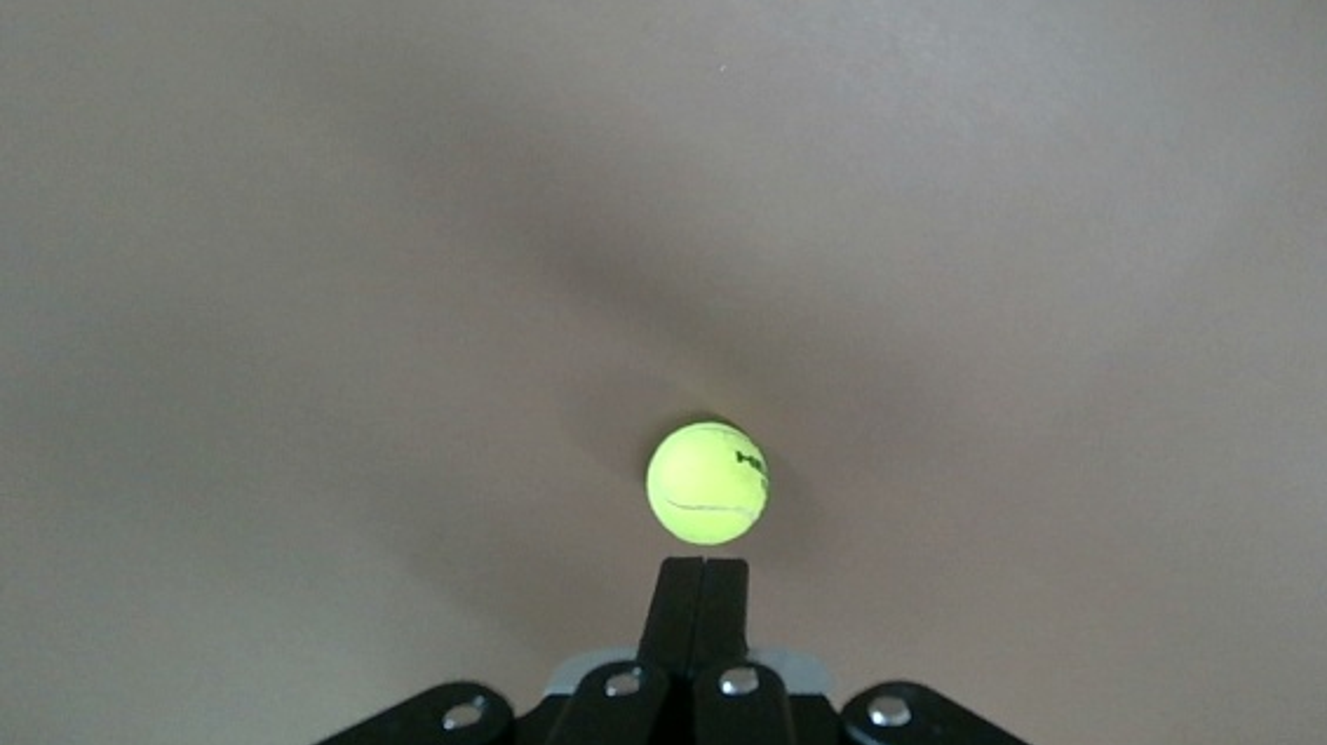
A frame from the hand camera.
- Width of the tennis ball seen at (x=708, y=473) greater than 90 millimeters?
- no
- Please report the distance between the lens and the tennis ball seen at (x=708, y=473). A rough figure will do.
- 501 millimeters
